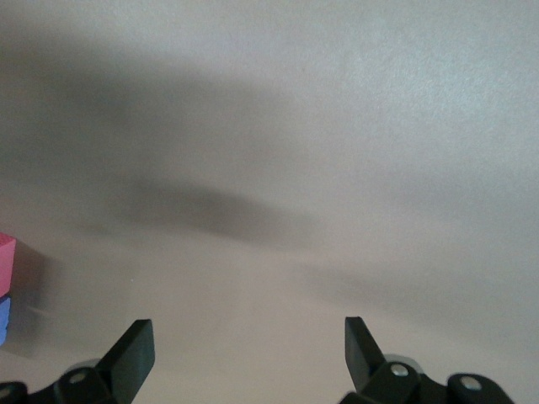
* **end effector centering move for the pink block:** Left by 8.3 in, up by 0.5 in.
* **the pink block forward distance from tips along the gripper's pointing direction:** 4.6 in.
